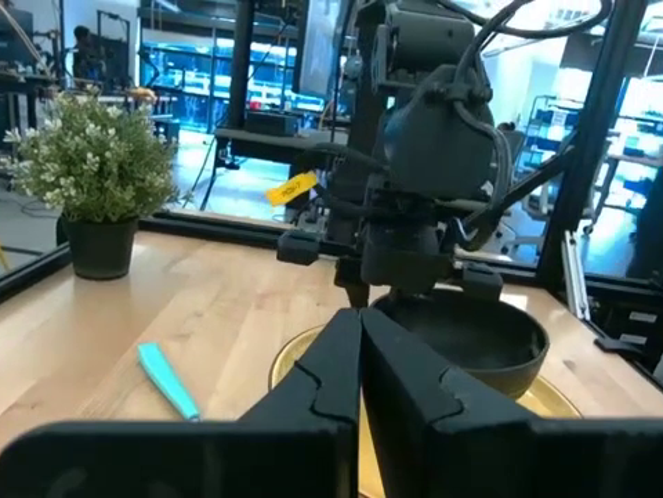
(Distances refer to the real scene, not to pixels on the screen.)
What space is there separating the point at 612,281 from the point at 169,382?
777 mm

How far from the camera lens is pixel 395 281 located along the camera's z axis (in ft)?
1.09

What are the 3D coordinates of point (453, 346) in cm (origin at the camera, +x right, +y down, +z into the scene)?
(11.2, 9.0, 41.3)

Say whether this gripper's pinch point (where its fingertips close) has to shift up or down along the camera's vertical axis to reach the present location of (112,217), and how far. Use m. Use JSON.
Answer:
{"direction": "up", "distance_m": 0.055}

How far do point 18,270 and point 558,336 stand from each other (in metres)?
0.67

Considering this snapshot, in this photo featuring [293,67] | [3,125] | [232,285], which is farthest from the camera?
[3,125]

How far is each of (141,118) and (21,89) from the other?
397.6 centimetres

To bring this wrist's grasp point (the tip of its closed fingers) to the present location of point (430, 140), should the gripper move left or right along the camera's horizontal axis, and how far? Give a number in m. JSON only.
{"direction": "right", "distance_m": 0.054}

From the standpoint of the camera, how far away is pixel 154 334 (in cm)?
45.1

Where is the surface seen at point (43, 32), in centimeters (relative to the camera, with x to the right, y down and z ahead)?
(-246.0, -184.6, 373.0)

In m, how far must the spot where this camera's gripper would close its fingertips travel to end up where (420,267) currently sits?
0.23

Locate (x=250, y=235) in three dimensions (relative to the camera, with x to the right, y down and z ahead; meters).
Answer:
(-0.138, -0.022, 0.762)

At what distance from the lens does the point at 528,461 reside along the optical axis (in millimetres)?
37

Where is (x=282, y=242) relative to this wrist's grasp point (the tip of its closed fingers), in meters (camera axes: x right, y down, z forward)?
(-0.049, -0.025, 0.269)

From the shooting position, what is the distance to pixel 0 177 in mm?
3631

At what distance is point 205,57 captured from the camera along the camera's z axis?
3.95m

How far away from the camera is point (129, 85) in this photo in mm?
4033

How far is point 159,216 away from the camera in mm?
785

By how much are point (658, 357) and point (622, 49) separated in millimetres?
524

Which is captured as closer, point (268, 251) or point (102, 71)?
point (268, 251)

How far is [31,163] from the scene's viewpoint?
1.535 ft

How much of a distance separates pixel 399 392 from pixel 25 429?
345mm

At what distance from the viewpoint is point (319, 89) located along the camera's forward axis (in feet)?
3.67

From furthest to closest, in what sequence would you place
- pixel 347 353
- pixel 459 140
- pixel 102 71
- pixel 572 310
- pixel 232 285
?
pixel 102 71, pixel 572 310, pixel 232 285, pixel 459 140, pixel 347 353

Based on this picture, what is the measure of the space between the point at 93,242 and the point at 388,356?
52.7 centimetres

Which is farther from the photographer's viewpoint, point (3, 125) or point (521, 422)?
point (3, 125)

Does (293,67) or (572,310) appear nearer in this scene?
(572,310)
